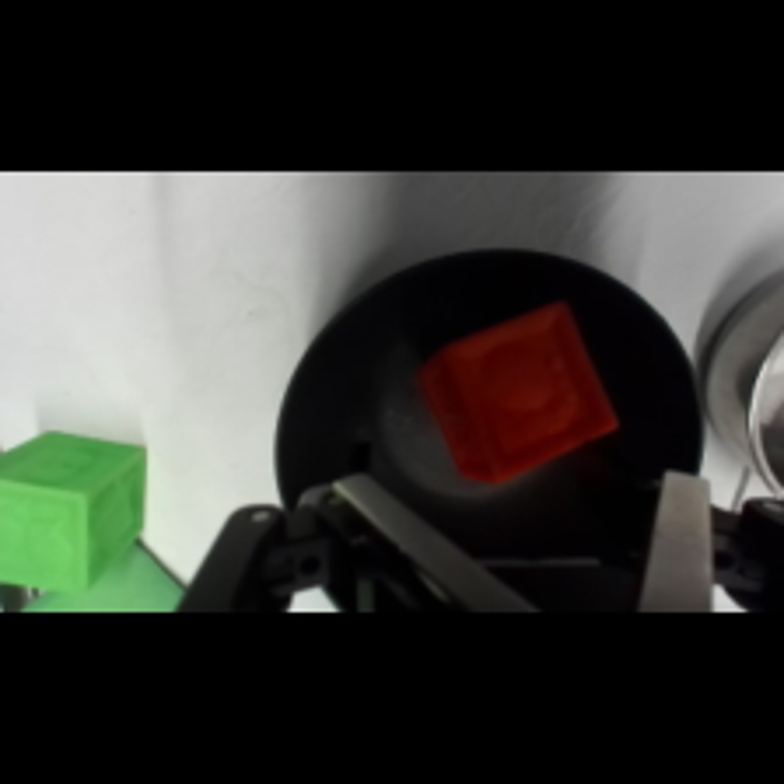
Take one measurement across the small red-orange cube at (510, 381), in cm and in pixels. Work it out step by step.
Physical span ~ 5.8 cm
Opposite edges: (488, 329), (545, 464)
Apparent span = sqrt((545 - 488)**2 + (464 - 329)**2) = 147 px
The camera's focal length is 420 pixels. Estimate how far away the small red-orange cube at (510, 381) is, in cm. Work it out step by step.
Depth = focal length * physical span / apparent span = 420 * 5.8 / 147 = 16.6 cm
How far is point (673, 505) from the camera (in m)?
0.095
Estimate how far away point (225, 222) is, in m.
0.208
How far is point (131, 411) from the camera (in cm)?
23.5
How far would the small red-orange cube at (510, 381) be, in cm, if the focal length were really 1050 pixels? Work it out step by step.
Depth = focal length * physical span / apparent span = 1050 * 5.8 / 147 = 41.4 cm
